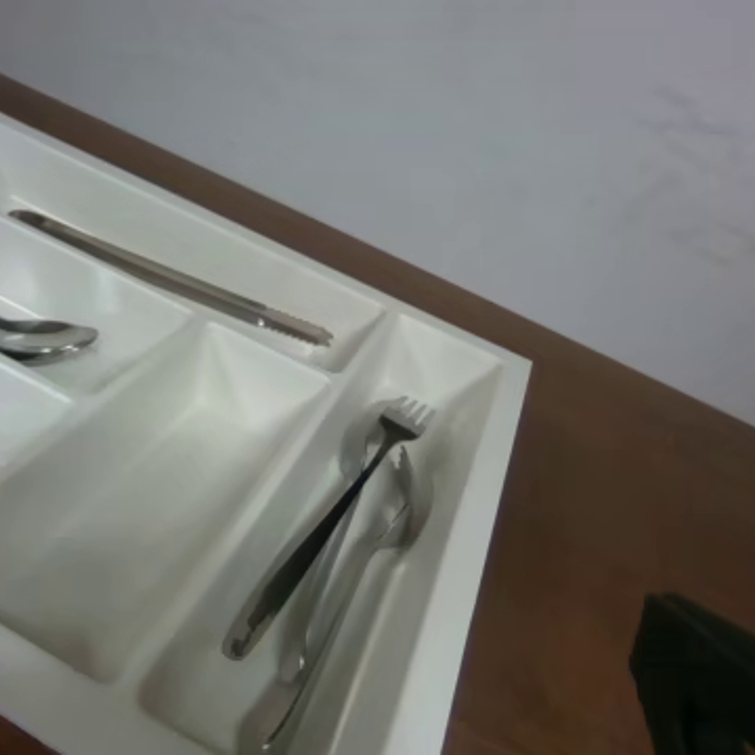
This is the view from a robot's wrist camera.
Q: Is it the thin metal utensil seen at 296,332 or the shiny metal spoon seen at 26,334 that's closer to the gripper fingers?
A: It's the shiny metal spoon that's closer.
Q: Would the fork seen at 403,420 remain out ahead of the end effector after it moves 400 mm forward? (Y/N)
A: N.
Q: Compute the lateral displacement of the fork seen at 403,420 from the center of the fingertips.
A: 56 mm right, more or less.
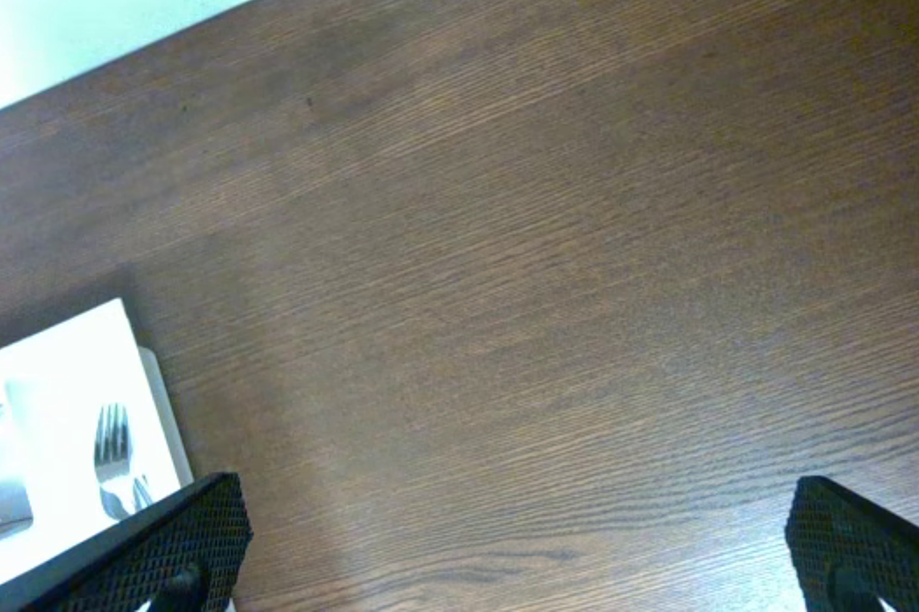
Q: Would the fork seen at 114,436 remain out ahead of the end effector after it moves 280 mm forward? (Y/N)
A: N.
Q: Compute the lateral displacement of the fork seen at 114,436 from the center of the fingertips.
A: 256 mm left, more or less.
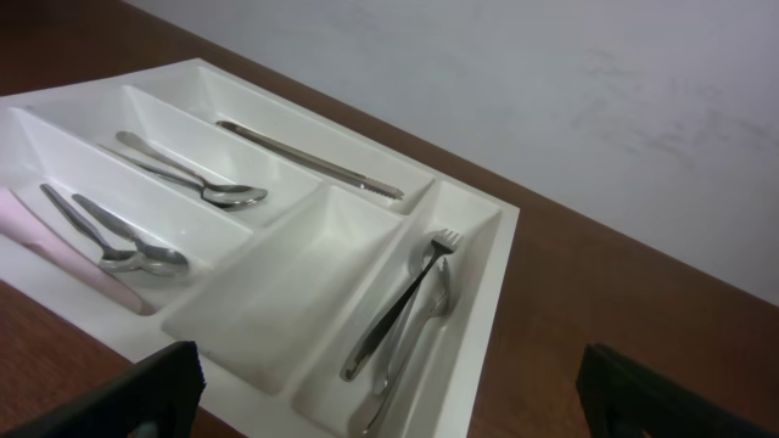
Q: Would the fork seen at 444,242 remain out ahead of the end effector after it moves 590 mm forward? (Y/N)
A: N.
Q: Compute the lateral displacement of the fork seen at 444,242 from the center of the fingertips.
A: 56 mm right, more or less.
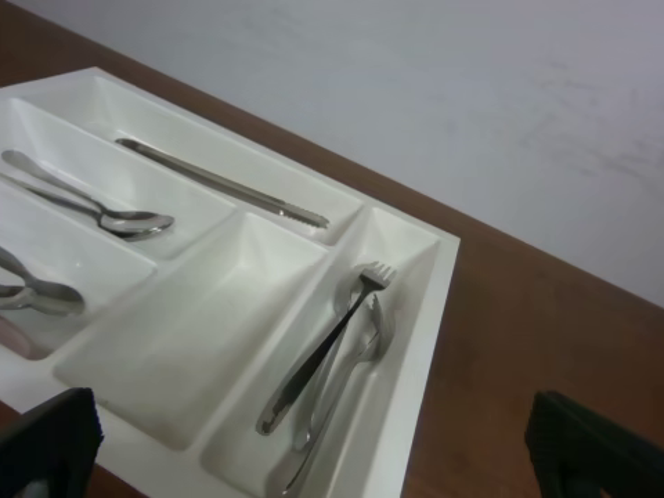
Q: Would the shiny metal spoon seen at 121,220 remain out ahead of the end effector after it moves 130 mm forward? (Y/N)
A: Y.
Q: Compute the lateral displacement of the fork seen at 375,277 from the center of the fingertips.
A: 56 mm right, more or less.
